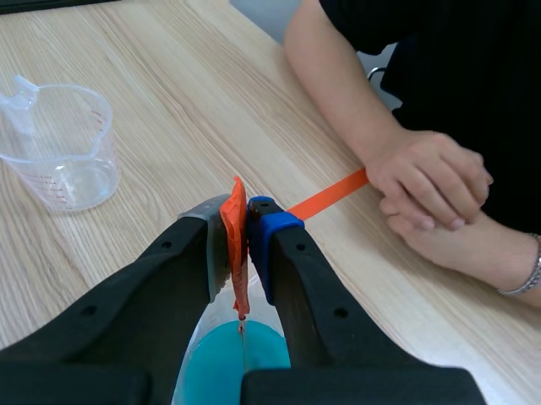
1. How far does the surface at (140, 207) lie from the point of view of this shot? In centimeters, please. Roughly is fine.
About 33 centimeters
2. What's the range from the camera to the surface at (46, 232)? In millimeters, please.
About 300 millimeters
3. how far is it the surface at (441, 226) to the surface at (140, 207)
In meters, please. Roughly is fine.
About 0.29 meters
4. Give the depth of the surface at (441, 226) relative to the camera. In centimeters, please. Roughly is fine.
About 30 centimeters
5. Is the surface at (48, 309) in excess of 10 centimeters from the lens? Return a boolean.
True
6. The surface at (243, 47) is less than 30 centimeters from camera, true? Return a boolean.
False
